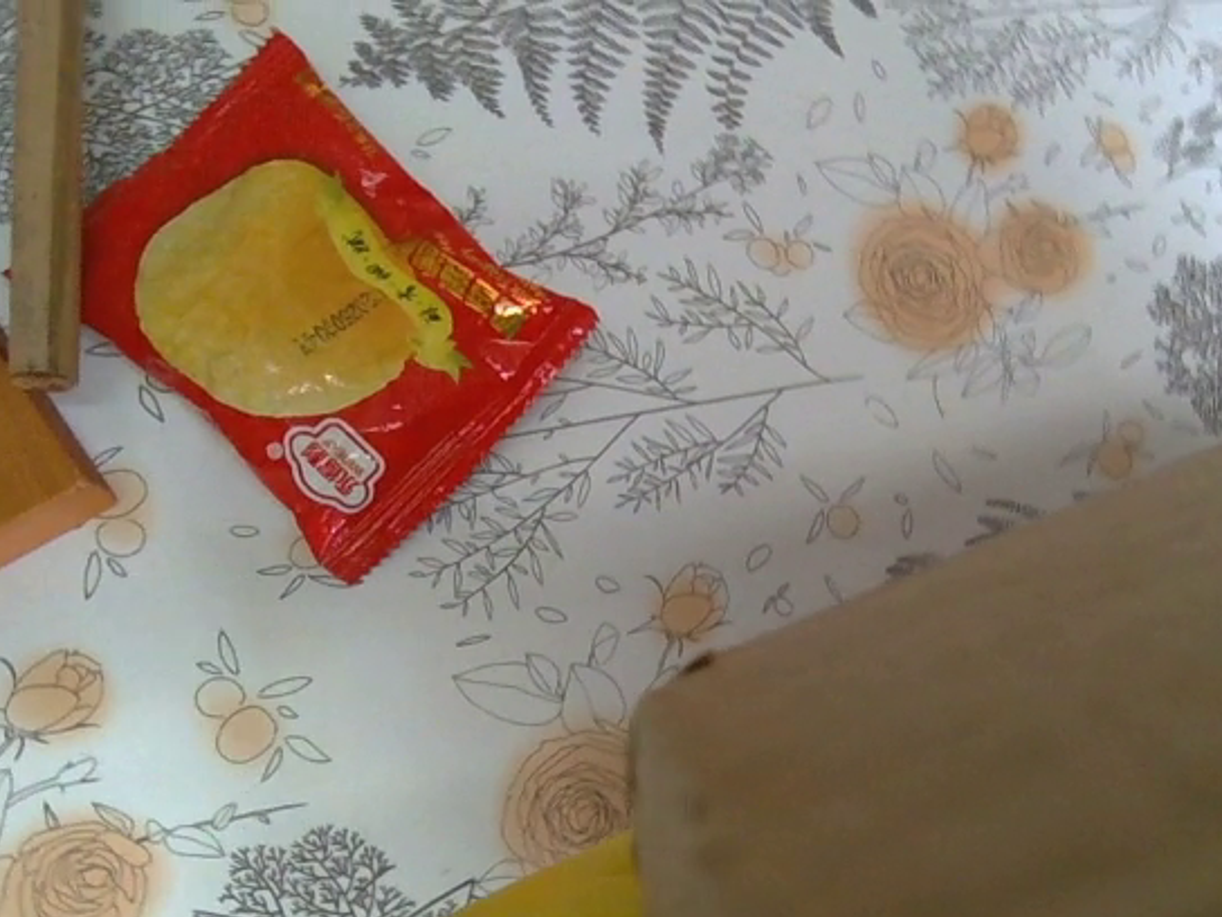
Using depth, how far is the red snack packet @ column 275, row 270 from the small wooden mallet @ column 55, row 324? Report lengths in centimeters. About 4.3 cm.
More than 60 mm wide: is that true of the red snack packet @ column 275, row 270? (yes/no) Yes.
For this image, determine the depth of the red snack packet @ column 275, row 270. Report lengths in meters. About 0.192 m.
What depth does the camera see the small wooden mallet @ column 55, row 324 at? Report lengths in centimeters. About 17.5 cm.
